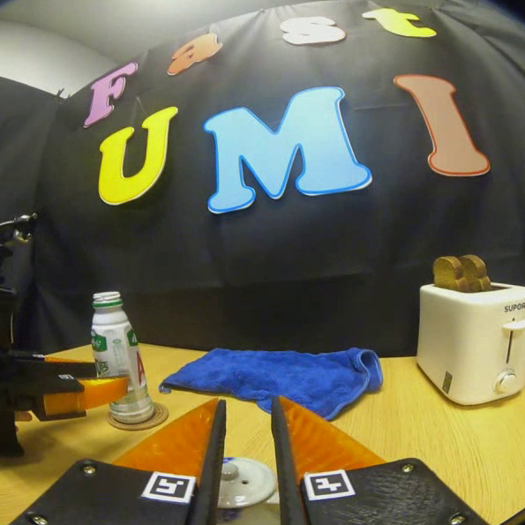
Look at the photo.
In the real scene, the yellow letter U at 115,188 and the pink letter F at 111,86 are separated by 58.7 cm, point to point.
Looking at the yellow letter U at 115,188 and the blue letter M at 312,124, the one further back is the yellow letter U.
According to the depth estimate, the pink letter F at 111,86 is 76.2 cm from the camera.
